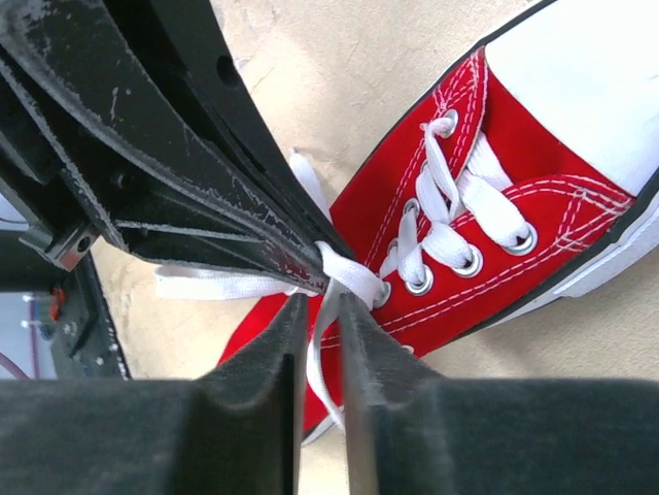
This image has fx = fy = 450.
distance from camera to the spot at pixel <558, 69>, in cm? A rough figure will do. It's 12 cm away.
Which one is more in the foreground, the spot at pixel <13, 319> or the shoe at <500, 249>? The closer one is the shoe at <500, 249>.
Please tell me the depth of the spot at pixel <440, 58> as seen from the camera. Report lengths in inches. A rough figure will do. That's 8 in.
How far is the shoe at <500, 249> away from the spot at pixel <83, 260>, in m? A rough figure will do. Just about 0.43 m.
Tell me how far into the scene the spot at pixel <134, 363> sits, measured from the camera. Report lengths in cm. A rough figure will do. Close to 37 cm.
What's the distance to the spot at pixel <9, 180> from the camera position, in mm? Its depth is about 120 mm.
